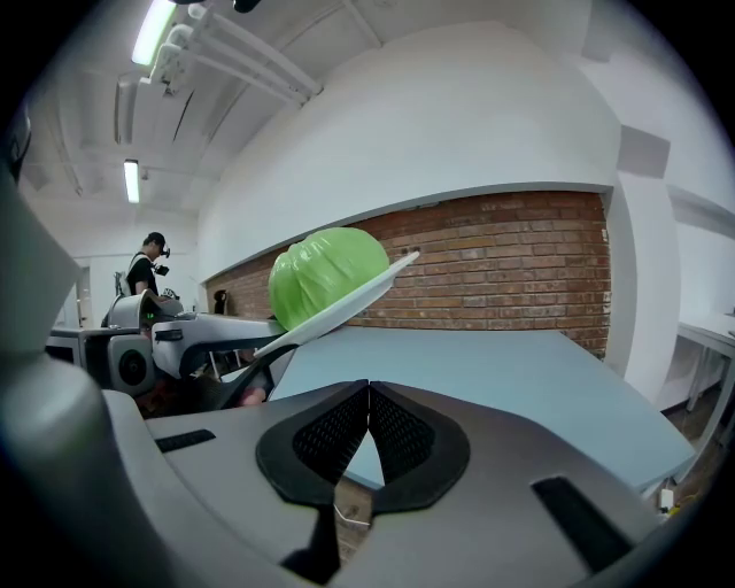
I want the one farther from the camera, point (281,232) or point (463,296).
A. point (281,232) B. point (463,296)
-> A. point (281,232)
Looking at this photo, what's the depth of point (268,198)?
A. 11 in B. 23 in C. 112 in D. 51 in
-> D. 51 in
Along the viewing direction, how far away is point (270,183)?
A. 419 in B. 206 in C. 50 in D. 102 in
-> C. 50 in
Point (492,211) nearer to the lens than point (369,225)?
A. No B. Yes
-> B. Yes
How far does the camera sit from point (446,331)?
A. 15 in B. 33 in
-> B. 33 in
